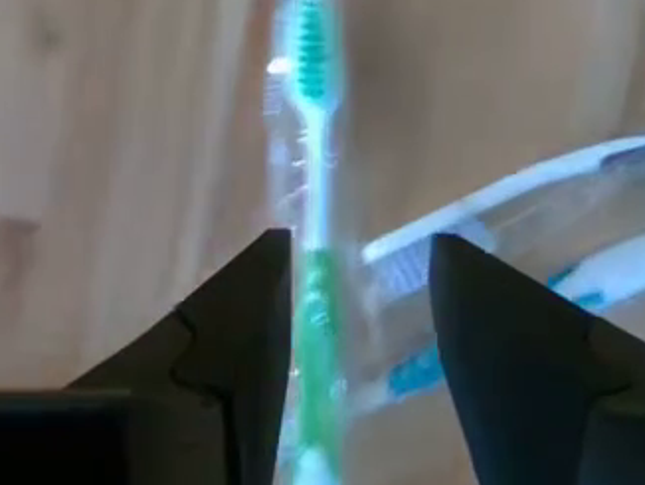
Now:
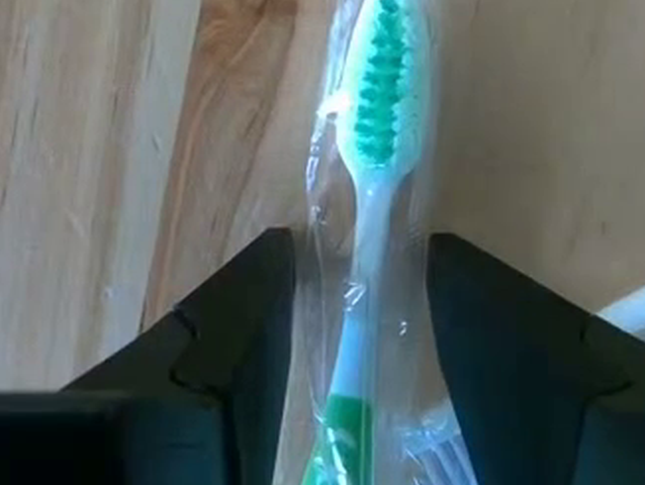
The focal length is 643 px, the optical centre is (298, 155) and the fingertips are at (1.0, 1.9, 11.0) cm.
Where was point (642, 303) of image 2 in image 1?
[518, 179]
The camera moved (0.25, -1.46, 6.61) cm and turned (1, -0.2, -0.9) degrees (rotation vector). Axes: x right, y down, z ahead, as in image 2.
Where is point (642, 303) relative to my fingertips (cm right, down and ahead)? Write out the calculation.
Match in image 1: (518, 179)
Lens distortion: small
With the camera's turn undone = (518, 179) rotated by (-1, 0.2, 0.9) degrees = (520, 194)
Parallax in x = 520 - 642 = -122 px
Pixels from centre = 520 - 298 = 222 px
Depth = (focal length * move right - pixels from centre * move ahead) / parallax = (643 * 0.25 - 222 * 6.61) / (-122) = (160.75 - 1467.42) / (-122) = -1306.67 / (-122) = 10.7 cm
Right of the camera = (x - centre x) * depth / focal length = (642 - 298) * 10.7 / 643 = 5.7 cm
Down from the camera = (y - centre y) * depth / focal length = (303 - 155) * 10.7 / 643 = 2.5 cm
From the fingertips = (right, down, depth) - fingertips = (5.7, 2.5, 10.7) - (1.0, 1.9, 11.0) = (4.7, 0.6, -0.3) cm
If I closed now, would that point be between the fingertips? maybe
